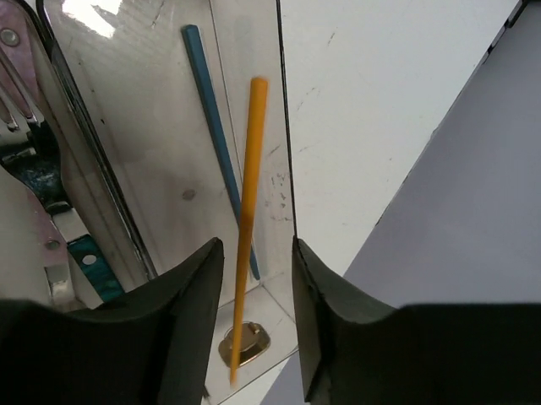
**depth of point <319, 327>
(a) 0.196 metres (b) 0.115 metres (c) 0.333 metres (d) 0.068 metres**
(d)

**depth of the teal handle at <89, 264>
(a) 0.091 metres (b) 0.171 metres**
(b)

**depth of the blue chopstick at <218, 142>
(a) 0.111 metres (b) 0.197 metres (c) 0.062 metres**
(b)

**depth of point <345, 307>
(a) 0.606 metres (b) 0.074 metres (c) 0.300 metres (d) 0.149 metres**
(b)

**depth of point <71, 87>
(a) 0.071 metres (b) 0.146 metres**
(b)

**depth of point <17, 33>
(a) 0.061 metres (b) 0.128 metres**
(b)

**How far is point <289, 212> from me, looking through this camera?
(a) 0.383 metres (b) 0.263 metres**
(b)

**How far is point <328, 126> from where the picture was taken?
(a) 0.245 metres (b) 0.455 metres**
(a)

